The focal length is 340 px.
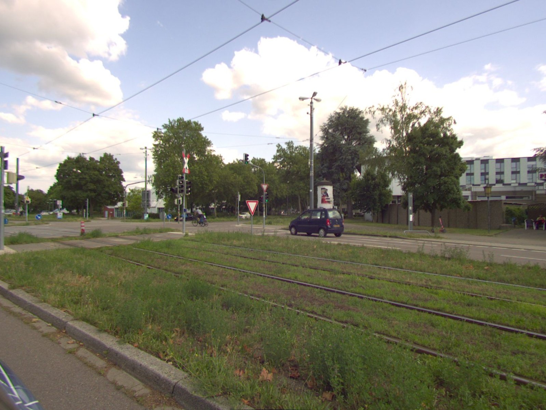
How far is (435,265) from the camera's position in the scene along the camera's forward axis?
8.84m

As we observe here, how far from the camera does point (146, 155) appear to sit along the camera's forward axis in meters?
55.0

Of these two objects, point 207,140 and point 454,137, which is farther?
point 207,140

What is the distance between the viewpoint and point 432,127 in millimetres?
28564

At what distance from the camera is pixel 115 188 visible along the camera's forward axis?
2615 inches

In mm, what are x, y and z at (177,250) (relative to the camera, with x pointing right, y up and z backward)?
(-3588, -1689, -12866)

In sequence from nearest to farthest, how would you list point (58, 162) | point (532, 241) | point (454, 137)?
point (532, 241), point (454, 137), point (58, 162)

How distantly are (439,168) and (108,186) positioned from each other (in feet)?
198

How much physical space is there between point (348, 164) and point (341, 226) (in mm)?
34377

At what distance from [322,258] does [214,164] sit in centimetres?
5332

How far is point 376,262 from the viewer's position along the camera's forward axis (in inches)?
382

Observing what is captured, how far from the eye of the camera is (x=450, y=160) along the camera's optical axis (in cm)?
2490

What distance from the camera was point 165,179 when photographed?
5688 centimetres

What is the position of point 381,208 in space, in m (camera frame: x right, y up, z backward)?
(13.23, -0.46, -41.31)

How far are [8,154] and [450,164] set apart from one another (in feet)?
84.4

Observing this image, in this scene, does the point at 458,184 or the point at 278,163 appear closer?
the point at 458,184

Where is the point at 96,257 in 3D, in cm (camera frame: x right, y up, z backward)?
(-538, -154, -1037)

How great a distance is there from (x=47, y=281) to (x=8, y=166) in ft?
28.1

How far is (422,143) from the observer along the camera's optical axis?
26664 mm

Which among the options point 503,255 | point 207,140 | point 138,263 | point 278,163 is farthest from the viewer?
point 207,140

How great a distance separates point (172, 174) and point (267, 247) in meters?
47.7

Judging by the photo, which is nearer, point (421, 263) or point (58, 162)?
point (421, 263)

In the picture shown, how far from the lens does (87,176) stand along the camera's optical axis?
6420 cm
